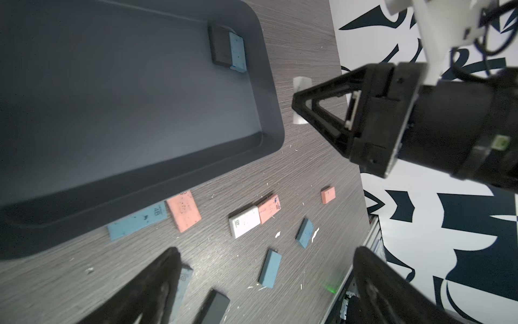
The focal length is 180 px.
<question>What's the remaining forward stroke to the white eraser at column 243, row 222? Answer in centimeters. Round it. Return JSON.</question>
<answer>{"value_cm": 12}</answer>
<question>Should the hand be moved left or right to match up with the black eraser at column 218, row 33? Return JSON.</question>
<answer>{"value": "left"}</answer>
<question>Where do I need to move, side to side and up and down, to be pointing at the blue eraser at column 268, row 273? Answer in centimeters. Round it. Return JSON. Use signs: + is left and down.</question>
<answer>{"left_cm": -1, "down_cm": 18}</answer>
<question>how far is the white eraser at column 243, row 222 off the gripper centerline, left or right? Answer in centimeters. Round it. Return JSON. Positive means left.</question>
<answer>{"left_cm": 3}</answer>
